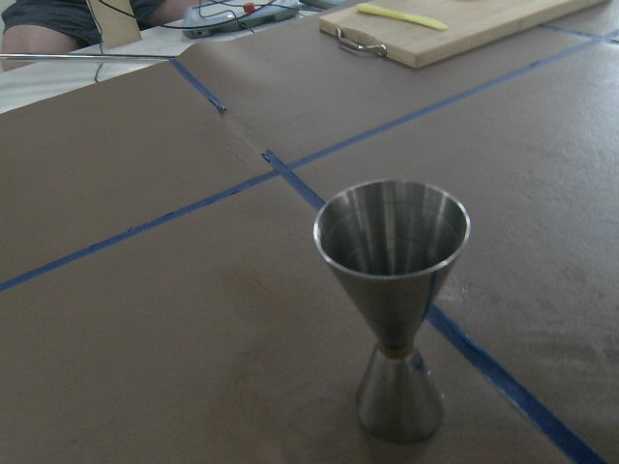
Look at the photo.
nearer the camera, the surface at [18, 129] or the surface at [63, 243]: The surface at [63, 243].
greater camera distance (the surface at [258, 190], the surface at [159, 373]): The surface at [258, 190].
distance from camera to the surface at [519, 166]: 13.1 inches.
camera distance difference the surface at [70, 94] vs the surface at [451, 293]: 12.2 inches.
3D dist the surface at [451, 293] to the surface at [63, 243]: 11.4 inches.
measured distance the surface at [159, 373] to the surface at [70, 94]: 18.3 inches.
